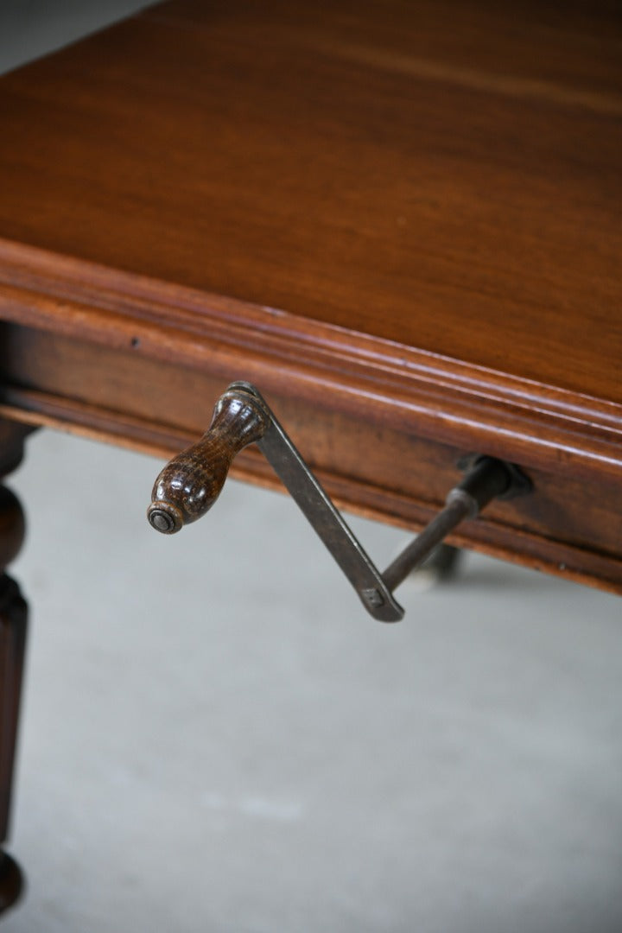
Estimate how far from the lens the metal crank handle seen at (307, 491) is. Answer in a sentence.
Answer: The range from the camera to the metal crank handle seen at (307, 491) is 37.4 inches.
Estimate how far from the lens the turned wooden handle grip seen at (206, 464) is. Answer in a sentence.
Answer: The range from the camera to the turned wooden handle grip seen at (206, 464) is 35.0 inches.
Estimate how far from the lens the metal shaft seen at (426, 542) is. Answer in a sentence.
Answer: The range from the camera to the metal shaft seen at (426, 542) is 39.2 inches.
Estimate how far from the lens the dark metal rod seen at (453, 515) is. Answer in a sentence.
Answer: The range from the camera to the dark metal rod seen at (453, 515) is 40.1 inches.
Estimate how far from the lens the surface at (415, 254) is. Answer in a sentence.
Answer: The range from the camera to the surface at (415, 254) is 43.8 inches.
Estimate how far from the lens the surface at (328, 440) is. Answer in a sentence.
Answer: The range from the camera to the surface at (328, 440) is 43.4 inches.
